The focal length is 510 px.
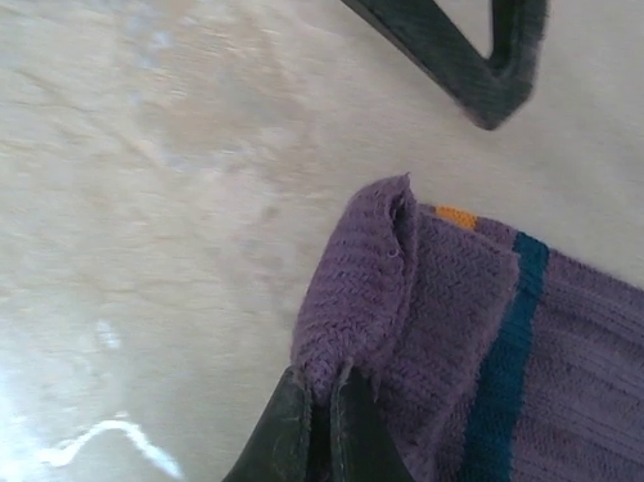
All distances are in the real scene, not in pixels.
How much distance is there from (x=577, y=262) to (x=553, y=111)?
4.6cm

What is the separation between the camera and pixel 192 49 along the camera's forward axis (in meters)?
0.14

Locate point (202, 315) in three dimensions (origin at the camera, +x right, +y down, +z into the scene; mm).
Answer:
(-28, 17, 119)

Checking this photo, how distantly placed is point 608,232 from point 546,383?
0.157 feet

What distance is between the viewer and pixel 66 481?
0.351ft

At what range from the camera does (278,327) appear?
12.0 centimetres

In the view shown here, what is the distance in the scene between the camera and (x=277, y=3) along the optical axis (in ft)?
0.48

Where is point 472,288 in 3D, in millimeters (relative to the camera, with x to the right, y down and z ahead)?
(35, 11, 118)

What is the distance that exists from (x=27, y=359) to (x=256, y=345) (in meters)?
0.05

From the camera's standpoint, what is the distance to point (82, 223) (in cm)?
12.2

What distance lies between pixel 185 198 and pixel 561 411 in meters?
0.10

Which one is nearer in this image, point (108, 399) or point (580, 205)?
point (108, 399)

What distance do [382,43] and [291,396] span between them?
10.9cm

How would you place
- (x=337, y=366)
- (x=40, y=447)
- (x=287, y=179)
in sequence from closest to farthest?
(x=337, y=366)
(x=40, y=447)
(x=287, y=179)

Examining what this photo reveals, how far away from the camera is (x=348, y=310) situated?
0.09 m

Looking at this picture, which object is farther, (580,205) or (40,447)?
(580,205)

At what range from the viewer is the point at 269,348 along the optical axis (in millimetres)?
118

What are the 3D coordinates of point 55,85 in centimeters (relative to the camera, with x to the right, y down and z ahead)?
(-7.1, -4.1, 13.1)

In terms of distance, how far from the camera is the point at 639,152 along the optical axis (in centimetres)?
14.5

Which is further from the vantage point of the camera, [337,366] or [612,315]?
[612,315]

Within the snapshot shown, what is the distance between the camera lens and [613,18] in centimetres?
15.7

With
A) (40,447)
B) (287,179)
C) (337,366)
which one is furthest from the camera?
(287,179)
